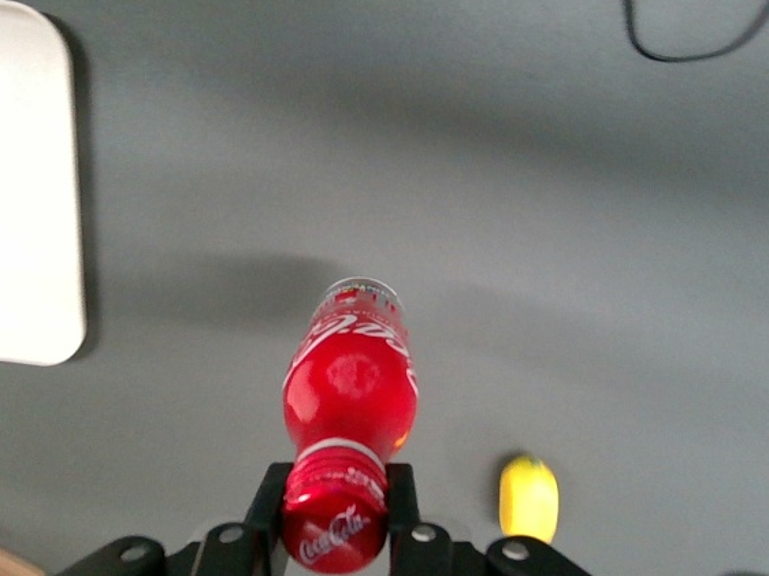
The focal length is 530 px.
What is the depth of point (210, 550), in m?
0.10
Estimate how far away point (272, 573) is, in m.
0.12
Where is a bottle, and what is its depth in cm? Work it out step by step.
Position in the image: (349, 383)
Opposite edges: (286, 424), (410, 426)
Apparent size = sqrt((410 - 286)^2 + (426 - 424)^2) = 124 px
Physical size ≈ 4.1 cm
Depth = focal length * physical size / apparent size = 530 * 4.1 / 124 = 17.5 cm
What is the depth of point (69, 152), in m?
0.38
